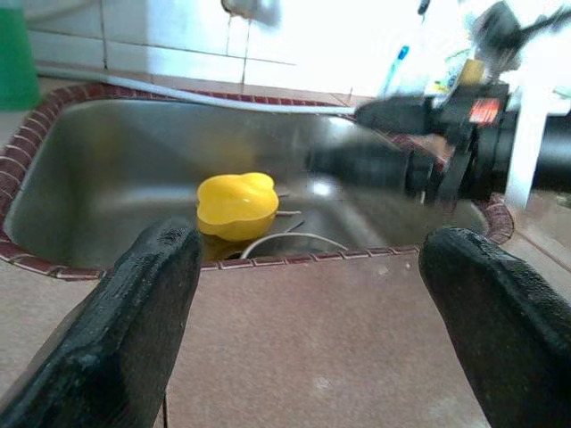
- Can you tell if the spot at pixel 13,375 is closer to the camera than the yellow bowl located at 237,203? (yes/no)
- yes
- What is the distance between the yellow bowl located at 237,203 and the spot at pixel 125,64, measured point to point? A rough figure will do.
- 24 cm
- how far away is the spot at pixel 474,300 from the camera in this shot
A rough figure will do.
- 8 cm
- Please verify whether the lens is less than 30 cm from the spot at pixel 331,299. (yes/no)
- yes
